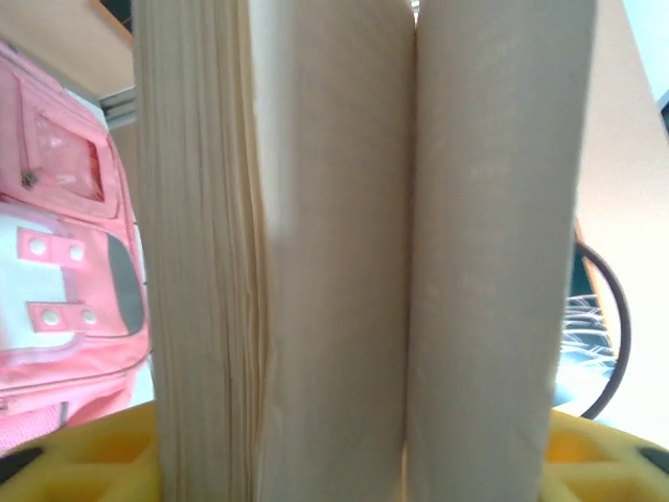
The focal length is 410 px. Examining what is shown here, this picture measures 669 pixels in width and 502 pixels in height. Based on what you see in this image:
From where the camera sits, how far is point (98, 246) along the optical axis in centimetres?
40.2

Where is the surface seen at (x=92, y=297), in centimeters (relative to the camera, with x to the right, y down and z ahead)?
(-21.5, 3.9, 36.7)

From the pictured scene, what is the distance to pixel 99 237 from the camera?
40.9 cm

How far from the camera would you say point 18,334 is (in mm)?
280

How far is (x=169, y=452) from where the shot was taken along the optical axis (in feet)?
0.20

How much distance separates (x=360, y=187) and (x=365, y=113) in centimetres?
1.1

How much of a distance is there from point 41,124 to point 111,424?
421 millimetres

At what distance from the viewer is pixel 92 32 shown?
549 mm

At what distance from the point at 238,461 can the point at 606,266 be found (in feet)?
1.97

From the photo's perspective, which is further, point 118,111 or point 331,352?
point 118,111

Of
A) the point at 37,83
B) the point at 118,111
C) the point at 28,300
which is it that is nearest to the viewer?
the point at 28,300

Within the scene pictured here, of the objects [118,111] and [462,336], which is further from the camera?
[118,111]

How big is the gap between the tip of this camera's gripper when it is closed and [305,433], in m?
0.03

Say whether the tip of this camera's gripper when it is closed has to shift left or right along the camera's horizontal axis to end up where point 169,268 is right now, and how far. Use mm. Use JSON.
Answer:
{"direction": "left", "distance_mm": 25}

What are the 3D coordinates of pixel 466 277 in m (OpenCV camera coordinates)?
(0.019, 0.003, 0.059)

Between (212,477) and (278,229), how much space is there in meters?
0.04

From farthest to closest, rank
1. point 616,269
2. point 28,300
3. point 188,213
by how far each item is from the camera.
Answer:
point 616,269 → point 28,300 → point 188,213

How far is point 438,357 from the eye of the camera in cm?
6.6

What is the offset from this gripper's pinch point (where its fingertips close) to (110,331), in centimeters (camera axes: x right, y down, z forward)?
(-20.5, 3.7, 28.3)

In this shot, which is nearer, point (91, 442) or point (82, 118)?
point (91, 442)

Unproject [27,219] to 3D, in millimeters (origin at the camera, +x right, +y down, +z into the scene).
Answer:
(-240, -27, 323)

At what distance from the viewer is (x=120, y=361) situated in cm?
39.0

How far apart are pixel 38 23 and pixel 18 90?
0.654ft

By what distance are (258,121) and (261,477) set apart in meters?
0.05

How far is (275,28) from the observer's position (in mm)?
52

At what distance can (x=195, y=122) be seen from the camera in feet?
0.18

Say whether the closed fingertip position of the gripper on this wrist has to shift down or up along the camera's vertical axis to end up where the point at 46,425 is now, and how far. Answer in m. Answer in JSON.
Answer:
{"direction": "down", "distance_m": 0.094}
